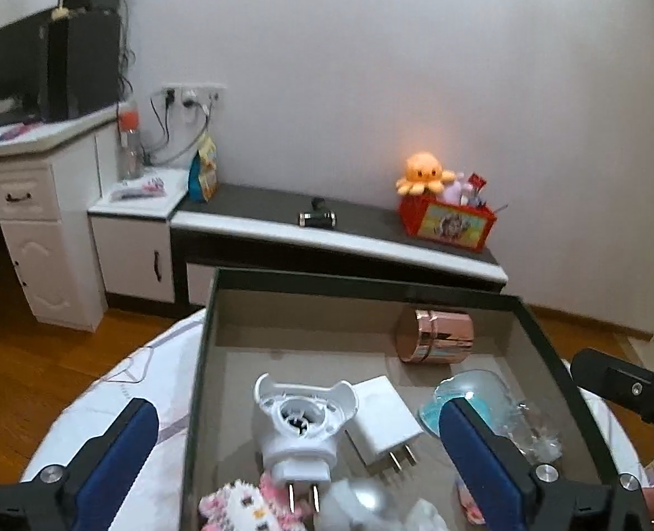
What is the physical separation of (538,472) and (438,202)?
3.828 feet

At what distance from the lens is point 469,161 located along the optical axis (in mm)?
1280

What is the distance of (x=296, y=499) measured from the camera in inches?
5.65

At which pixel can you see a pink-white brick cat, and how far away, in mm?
(247, 515), 126 mm

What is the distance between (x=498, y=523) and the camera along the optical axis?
0.059 metres

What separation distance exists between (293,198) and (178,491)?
3.895ft

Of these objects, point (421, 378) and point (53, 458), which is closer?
point (53, 458)

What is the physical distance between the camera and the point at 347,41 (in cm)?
102.4

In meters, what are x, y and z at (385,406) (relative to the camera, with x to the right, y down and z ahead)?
(0.039, 0.089, 0.204)

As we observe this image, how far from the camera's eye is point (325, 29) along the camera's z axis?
3.269 feet

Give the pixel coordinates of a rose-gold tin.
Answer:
[434, 336]

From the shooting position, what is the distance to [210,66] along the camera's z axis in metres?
1.042

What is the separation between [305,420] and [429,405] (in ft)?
0.396

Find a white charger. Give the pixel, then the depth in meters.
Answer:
[385,423], 0.192 meters

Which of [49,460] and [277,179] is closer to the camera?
[49,460]

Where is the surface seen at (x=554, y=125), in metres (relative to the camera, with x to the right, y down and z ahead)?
(1.004, -0.639, 1.163)

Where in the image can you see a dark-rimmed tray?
[200,381]

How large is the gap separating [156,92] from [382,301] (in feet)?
4.130

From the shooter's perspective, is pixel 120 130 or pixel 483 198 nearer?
pixel 120 130

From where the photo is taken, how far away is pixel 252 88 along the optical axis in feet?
3.621

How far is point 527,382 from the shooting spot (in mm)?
262
